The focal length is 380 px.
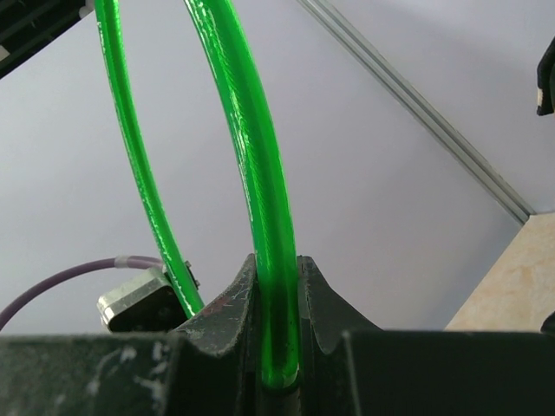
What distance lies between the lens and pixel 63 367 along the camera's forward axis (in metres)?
0.03

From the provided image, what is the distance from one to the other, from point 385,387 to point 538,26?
25.97 inches

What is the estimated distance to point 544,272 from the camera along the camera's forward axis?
59.1 cm

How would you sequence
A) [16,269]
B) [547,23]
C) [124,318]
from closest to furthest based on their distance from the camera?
[124,318] → [547,23] → [16,269]

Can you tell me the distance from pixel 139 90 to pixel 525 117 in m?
0.69

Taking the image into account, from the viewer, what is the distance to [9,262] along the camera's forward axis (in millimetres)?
631

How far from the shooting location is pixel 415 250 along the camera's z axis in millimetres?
764

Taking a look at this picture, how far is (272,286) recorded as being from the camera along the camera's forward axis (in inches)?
4.42

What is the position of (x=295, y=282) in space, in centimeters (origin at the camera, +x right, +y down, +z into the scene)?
(0.6, 2.3, 11.4)

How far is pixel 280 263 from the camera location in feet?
0.36

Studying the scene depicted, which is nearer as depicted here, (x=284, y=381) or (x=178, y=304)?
(x=284, y=381)

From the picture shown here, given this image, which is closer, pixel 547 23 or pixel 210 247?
pixel 547 23

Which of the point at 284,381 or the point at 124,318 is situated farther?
the point at 124,318

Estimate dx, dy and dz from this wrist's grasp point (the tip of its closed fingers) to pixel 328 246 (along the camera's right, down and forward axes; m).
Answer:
(0.097, 0.055, 0.591)

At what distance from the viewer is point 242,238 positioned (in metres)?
0.70

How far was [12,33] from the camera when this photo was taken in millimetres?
1876

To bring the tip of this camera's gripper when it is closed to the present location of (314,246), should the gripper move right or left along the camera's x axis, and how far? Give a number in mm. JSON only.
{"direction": "right", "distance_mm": 70}

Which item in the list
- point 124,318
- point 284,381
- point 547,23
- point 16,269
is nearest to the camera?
point 284,381

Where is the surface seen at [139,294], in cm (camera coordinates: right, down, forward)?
(-8.1, 5.1, 22.4)

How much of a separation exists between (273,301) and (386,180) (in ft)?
2.31

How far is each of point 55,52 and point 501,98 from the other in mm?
789

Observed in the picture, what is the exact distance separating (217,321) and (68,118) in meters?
0.70

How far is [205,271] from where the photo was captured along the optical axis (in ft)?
2.24

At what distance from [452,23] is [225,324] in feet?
2.28

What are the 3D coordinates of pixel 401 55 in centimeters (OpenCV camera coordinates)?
(25.2, -30.7, 74.4)

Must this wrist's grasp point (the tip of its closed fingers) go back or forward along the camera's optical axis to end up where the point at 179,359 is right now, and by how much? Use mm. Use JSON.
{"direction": "back", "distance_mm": 112}

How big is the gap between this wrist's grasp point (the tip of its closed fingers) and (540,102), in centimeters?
52.0
